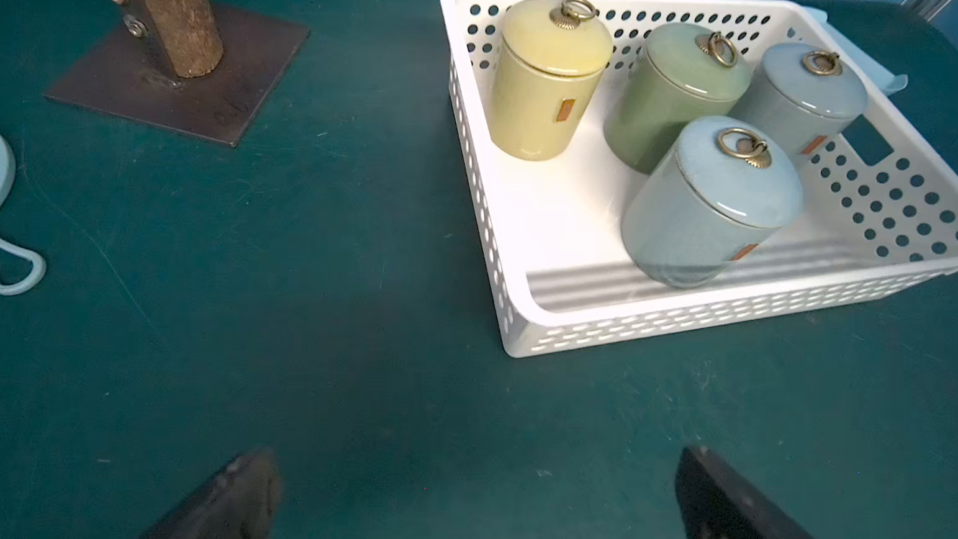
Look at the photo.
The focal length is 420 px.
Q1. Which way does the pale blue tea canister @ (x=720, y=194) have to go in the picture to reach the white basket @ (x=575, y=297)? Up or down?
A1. down

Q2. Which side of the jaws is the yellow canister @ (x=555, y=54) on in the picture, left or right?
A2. right

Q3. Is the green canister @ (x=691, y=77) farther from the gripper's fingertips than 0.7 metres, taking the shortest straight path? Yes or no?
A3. no

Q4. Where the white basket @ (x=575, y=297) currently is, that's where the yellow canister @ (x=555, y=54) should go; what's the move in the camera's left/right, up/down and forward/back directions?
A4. 0.015 metres right, then 0.149 metres down, then 0.010 metres forward

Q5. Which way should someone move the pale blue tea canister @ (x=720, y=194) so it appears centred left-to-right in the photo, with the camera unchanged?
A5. left

